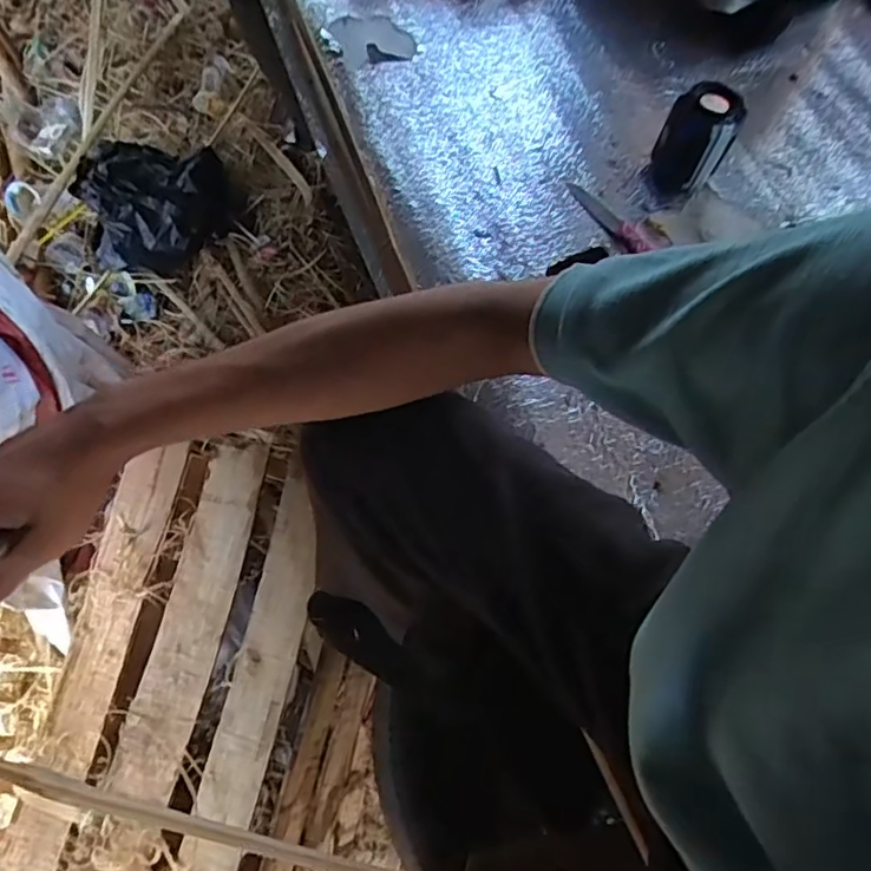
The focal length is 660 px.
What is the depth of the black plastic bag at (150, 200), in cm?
146.0
